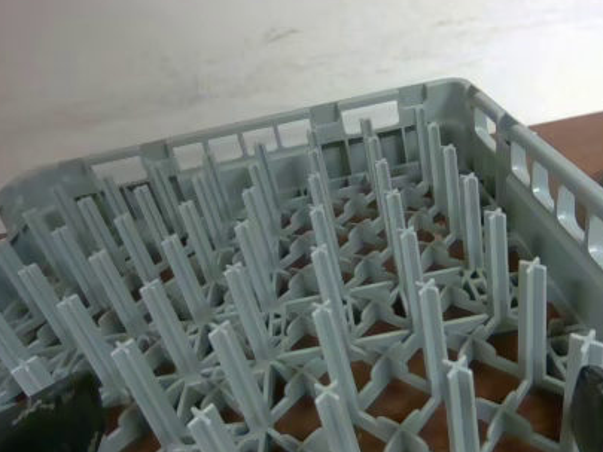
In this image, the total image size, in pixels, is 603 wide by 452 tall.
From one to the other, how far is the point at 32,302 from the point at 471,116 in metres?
0.441

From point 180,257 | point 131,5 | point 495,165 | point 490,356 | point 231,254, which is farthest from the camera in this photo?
point 131,5

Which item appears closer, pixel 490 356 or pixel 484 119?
pixel 490 356

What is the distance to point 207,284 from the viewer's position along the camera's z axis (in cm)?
42.2

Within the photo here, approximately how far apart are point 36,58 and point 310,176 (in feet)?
1.146

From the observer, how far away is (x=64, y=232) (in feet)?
1.391

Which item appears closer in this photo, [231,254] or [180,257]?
[180,257]

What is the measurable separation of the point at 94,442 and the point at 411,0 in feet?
1.782

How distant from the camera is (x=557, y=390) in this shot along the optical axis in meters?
0.257

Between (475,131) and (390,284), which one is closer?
(390,284)

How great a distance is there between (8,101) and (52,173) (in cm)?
13.1

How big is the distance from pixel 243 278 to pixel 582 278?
206 millimetres

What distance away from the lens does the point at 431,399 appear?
269 millimetres

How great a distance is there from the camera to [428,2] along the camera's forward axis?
0.525m

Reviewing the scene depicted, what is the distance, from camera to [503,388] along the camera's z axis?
271 millimetres

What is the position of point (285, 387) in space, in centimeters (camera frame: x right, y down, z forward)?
(-1.0, 10.5, 31.5)

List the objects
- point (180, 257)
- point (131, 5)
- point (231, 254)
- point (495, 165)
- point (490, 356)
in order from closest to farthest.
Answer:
point (490, 356)
point (180, 257)
point (495, 165)
point (231, 254)
point (131, 5)

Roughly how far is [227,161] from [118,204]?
124 millimetres

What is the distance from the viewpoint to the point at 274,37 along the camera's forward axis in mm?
552

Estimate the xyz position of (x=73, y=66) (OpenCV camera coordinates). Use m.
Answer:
(-0.261, -0.185, 0.576)

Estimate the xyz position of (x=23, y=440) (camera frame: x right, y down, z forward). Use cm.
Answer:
(-4.2, 3.3, 7.6)

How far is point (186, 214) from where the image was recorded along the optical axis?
0.393m

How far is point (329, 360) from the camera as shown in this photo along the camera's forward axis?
0.847 feet
